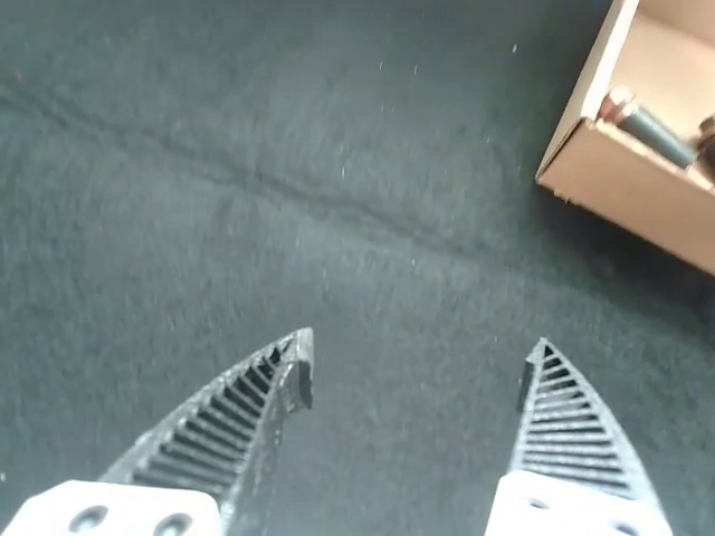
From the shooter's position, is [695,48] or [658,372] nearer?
[658,372]

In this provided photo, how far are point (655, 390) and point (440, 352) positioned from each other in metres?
0.079

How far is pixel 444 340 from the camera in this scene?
17.7cm

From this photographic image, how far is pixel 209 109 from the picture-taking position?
0.201 metres

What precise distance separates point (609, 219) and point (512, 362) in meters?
0.069

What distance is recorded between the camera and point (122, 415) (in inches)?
5.91

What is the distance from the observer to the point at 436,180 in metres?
0.205

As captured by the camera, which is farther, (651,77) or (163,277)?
(651,77)

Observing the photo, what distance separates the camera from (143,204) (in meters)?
0.179

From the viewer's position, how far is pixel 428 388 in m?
0.169

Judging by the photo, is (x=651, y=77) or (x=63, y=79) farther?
(x=651, y=77)

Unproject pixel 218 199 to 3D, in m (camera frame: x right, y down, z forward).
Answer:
(-0.047, -0.023, 0.185)

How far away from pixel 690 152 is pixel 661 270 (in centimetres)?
5.3

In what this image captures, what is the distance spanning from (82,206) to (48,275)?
0.027 m

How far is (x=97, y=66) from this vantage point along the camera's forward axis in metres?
0.201

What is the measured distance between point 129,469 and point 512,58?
237mm

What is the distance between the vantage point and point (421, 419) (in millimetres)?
164

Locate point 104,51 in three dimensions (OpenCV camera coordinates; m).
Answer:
(-0.098, -0.084, 0.205)

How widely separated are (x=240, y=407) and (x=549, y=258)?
0.144 metres

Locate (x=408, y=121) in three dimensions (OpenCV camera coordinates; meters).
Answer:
(0.026, -0.060, 0.216)

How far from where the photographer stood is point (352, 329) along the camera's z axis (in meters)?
0.173
